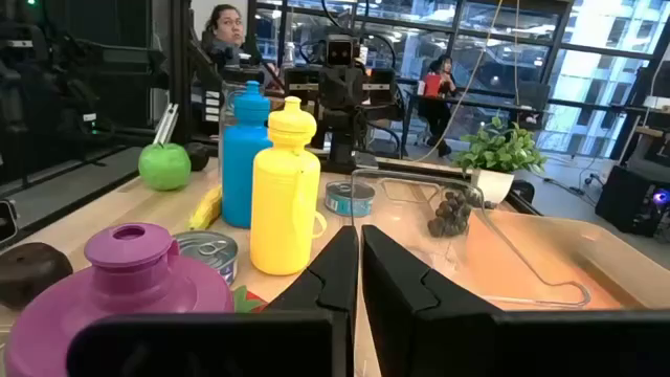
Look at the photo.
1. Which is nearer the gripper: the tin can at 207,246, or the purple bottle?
purple bottle
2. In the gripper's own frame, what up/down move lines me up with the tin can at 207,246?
down 5.5 inches
